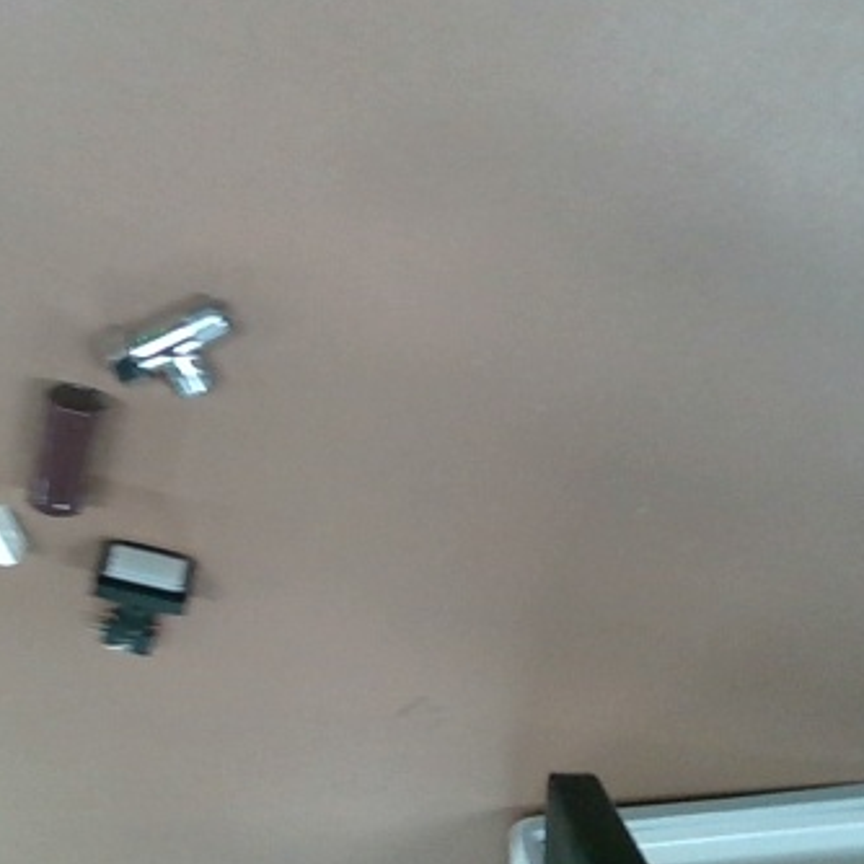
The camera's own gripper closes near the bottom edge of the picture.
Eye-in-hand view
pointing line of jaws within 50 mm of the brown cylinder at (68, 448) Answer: no
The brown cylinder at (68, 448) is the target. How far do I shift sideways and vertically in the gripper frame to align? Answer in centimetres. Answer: The gripper should go 10.9 cm to the left and 3.5 cm up.
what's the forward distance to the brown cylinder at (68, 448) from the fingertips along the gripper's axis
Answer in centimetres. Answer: Still 32.6 cm.
